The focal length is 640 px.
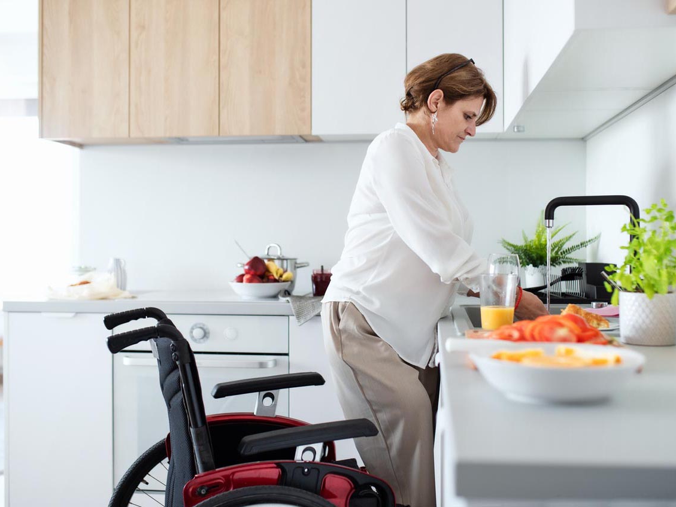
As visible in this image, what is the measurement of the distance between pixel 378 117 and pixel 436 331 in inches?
43.7

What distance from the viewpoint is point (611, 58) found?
4.46 ft

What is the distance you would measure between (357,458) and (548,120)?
1.39 metres

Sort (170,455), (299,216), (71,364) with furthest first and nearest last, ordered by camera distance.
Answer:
1. (299,216)
2. (71,364)
3. (170,455)

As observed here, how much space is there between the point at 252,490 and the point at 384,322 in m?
0.61

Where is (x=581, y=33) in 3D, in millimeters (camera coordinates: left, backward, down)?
(-456, -1186, -413)

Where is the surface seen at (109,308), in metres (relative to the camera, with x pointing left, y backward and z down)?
(0.82, -2.31, 0.20)

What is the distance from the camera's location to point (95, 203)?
2.94 m

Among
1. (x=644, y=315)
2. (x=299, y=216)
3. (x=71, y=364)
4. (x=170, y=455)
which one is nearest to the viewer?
(x=644, y=315)

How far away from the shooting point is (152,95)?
2565mm

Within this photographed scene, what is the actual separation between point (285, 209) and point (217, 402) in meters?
0.93

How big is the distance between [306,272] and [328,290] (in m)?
1.10

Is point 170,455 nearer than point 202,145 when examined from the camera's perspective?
Yes

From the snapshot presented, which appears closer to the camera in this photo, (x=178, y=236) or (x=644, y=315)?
(x=644, y=315)

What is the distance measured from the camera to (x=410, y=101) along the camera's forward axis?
1.72 meters

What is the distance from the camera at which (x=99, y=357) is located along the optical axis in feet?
7.68

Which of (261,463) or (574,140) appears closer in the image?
(261,463)

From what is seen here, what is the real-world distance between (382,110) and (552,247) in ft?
2.86

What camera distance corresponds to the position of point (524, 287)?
2.45 metres

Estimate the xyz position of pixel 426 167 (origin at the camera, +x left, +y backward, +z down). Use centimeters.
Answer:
(-22, -159, -21)

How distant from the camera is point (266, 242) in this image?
2.85 metres

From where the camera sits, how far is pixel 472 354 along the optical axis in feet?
2.63

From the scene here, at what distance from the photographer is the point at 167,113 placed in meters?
2.56
